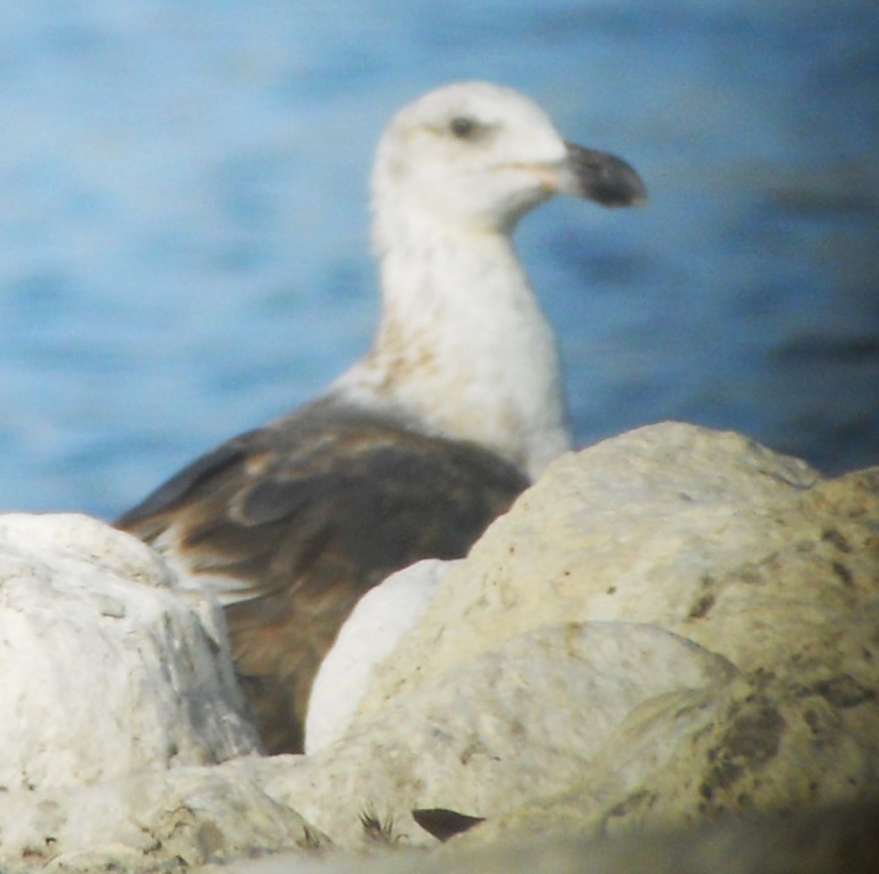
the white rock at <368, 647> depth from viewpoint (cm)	126
